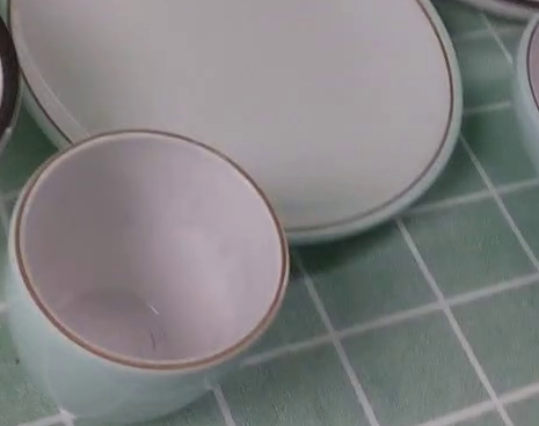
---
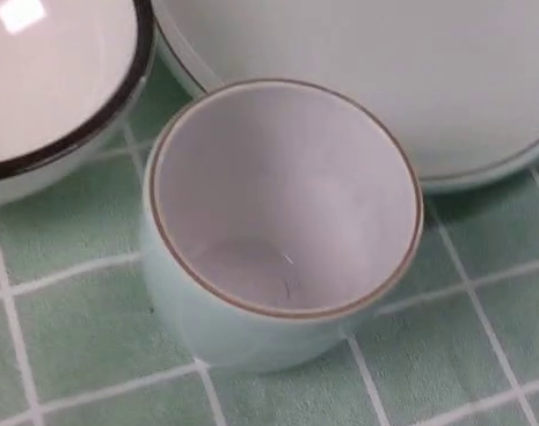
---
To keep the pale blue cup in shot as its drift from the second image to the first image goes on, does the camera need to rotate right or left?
left
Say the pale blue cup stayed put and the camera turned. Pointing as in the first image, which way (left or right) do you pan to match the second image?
left
